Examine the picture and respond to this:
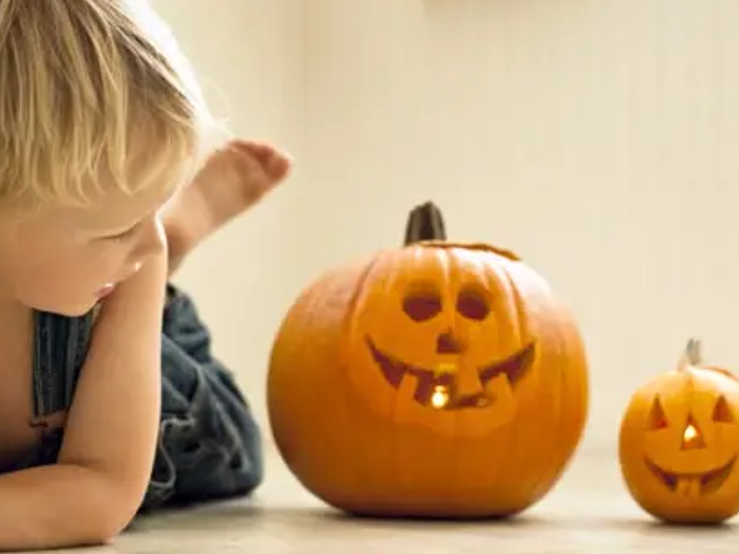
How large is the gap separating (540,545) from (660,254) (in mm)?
1406

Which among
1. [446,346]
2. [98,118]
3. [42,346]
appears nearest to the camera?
[98,118]

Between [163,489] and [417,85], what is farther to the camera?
[417,85]

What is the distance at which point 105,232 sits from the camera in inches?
37.2

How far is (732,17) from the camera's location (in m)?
2.39

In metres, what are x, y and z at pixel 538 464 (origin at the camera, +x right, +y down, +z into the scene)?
(0.14, 0.15, 1.30)

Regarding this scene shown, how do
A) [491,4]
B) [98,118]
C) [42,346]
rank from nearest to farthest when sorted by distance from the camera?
[98,118], [42,346], [491,4]

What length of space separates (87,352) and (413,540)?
0.27m

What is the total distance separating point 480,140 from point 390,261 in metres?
1.31

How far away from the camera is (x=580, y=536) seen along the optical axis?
3.84 ft

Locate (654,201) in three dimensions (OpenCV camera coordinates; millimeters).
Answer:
(438, -116, 2452)

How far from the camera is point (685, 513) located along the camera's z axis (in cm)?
127

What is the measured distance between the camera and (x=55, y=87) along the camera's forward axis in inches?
35.0

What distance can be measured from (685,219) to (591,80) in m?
0.28

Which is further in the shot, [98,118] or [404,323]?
[404,323]

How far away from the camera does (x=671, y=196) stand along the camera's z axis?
96.0 inches

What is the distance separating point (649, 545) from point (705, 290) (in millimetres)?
1346

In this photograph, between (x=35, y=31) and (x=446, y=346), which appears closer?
(x=35, y=31)

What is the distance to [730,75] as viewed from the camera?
93.9 inches

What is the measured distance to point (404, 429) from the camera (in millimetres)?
1277

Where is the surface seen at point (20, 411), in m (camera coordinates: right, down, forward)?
(-0.24, 0.09, 1.08)

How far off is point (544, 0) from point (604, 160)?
280 millimetres

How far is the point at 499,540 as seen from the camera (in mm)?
1135
